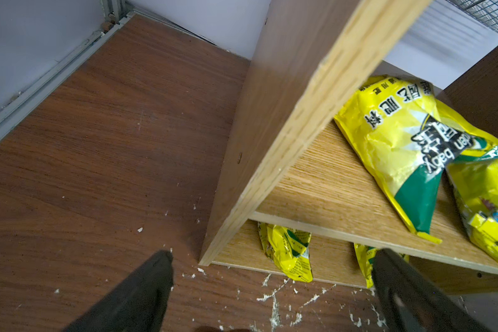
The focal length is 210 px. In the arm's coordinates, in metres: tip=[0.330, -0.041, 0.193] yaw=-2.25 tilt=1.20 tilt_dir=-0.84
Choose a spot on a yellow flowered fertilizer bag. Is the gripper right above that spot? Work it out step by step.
Yellow flowered fertilizer bag: at (406, 135)
Going straight down, the gripper lands at: (205, 299)
Error right in the picture ≈ 0.096 m
Error up in the picture ≈ 0.079 m
Picture right, in the arm's axes = (cos(yaw), sin(yaw)) = (cos(-2.25), sin(-2.25)) = (-0.628, -0.778)
Picture up, in the arm's axes = (-sin(yaw), cos(yaw)) = (0.778, -0.628)
Move = error right × picture right + error up × picture up = 0.096 × (-0.628, -0.778) + 0.079 × (0.778, -0.628) = (0.001, -0.124) m
Goal = tip + move = (0.330, -0.041) + (0.001, -0.124) = (0.331, -0.165) m
Length of the move = √(0.001² + (-0.124)²) = 0.124 m
Lined up (within 0.02 m)? 0.124 ≥ 0.02, so no
